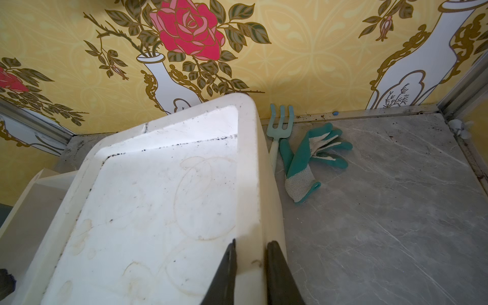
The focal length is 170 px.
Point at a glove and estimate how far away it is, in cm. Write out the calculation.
Location: (321, 139)
Edge pixels: (286, 175), (341, 132)
Size in pixels = √((341 − 286)² + (175 − 132)²) = 70 px
Real size ≈ 15.3 cm
Distance from the camera = focal length × real size ÷ size in pixels = 170 × 15.3 ÷ 70 = 37.2 cm
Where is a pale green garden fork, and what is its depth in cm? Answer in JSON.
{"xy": [278, 134], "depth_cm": 42.9}
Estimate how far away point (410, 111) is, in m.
0.397
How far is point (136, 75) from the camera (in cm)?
41.5
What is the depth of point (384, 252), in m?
0.287
